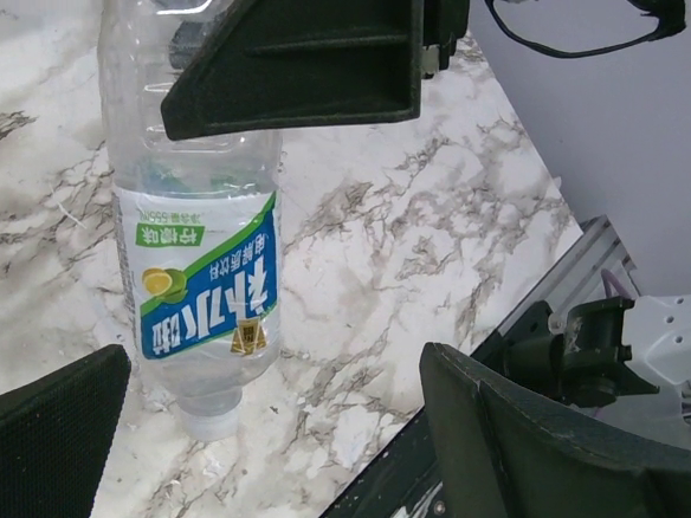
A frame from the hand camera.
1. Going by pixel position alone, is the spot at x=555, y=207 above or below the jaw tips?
Above
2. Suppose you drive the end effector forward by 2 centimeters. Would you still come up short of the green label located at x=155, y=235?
Yes
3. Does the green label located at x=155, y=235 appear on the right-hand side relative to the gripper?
No
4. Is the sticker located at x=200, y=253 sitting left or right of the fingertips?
left
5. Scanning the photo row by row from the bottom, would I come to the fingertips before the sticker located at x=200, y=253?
Yes
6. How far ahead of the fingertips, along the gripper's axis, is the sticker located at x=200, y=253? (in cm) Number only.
5.1
